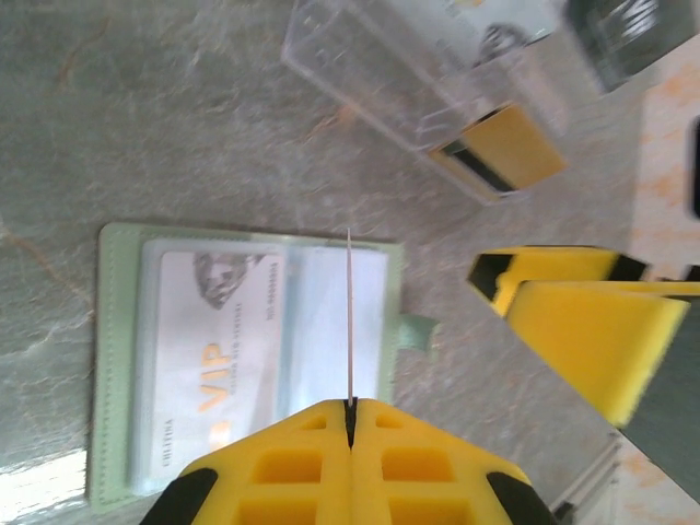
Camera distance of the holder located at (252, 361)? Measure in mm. Approx. 183 millimeters
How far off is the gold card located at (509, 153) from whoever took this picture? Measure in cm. Approx. 26.6 centimeters
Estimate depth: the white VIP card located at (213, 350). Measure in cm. Approx. 17.0 centimeters
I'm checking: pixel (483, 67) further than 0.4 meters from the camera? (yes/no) No
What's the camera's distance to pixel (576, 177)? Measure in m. Approx. 0.442 meters
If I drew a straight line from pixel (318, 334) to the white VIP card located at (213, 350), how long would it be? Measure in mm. Approx. 57 millimeters
